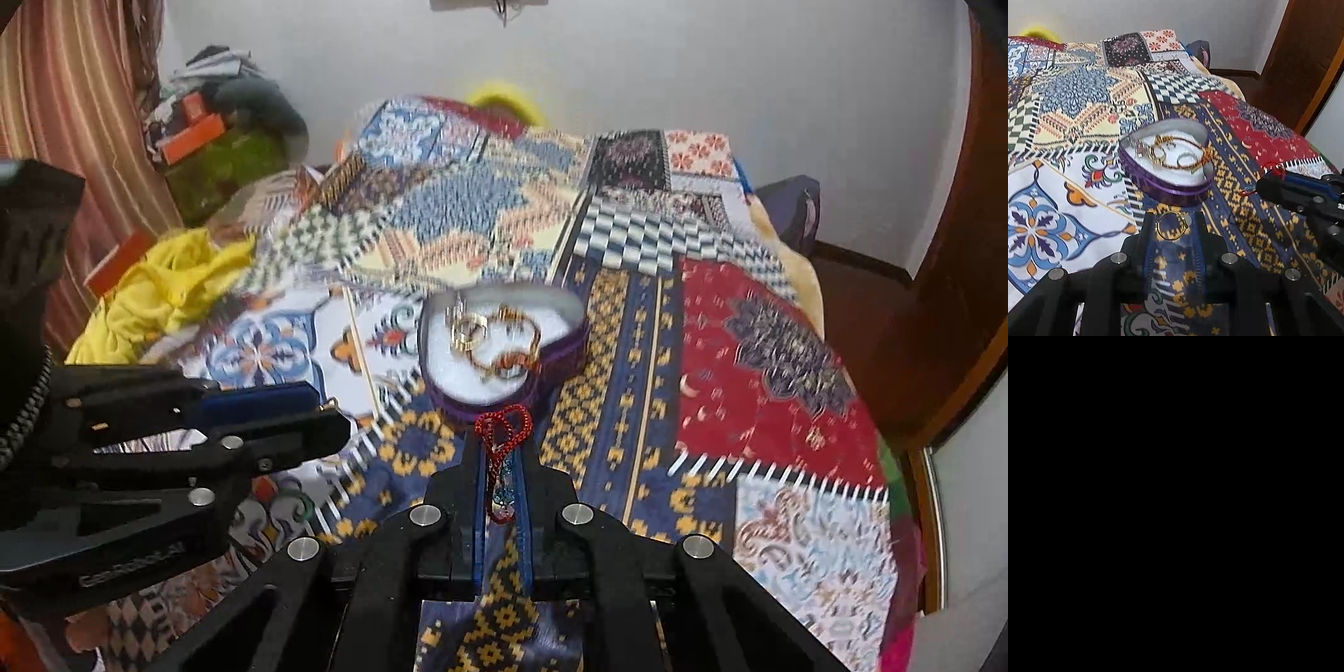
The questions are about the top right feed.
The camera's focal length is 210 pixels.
Which lies at a shorter distance from the camera: the wooden door located at [1327, 33] or the purple heart-shaped tin located at [1175, 190]?
=> the purple heart-shaped tin
How far is the wooden door located at [1327, 33] to the patchwork bedspread located at [1040, 185]?
=> around 195.9 centimeters
Can you tell me which is farther away, the patchwork bedspread located at [1040, 185] or the point at [1128, 182]?
=> the point at [1128, 182]
Which one is closer up, the point at [1059, 224] or the point at [1322, 27]?
=> the point at [1059, 224]
Depth check: is the point at [1054, 109] in front of the point at [1261, 251] from the camera's point of view? Return a boolean.
=> false
Compute the depth of the point at [1048, 87] in camera coordinates.
=> around 26.2 centimeters
